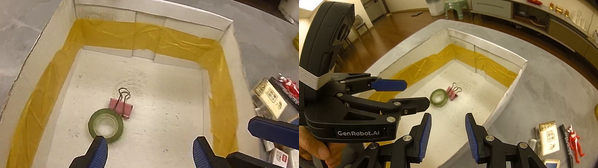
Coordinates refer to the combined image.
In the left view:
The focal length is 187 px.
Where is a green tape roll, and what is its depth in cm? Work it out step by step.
Position in the image: (106, 125)
Edge pixels: (89, 119), (123, 130)
Span in the image = √((123 - 89)² + (130 - 119)²) = 36 px
Real span ≈ 4.8 cm
Depth = focal length × real span / span in the image = 187 × 4.8 / 36 = 24.9 cm
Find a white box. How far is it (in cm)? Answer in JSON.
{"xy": [150, 13], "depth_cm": 22.7}
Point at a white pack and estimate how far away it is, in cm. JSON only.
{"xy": [271, 96], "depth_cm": 29.4}
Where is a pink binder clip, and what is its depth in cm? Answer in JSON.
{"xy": [122, 106], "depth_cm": 25.9}
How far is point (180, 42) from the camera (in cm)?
27.1
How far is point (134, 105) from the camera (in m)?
0.275
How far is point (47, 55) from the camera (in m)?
0.186
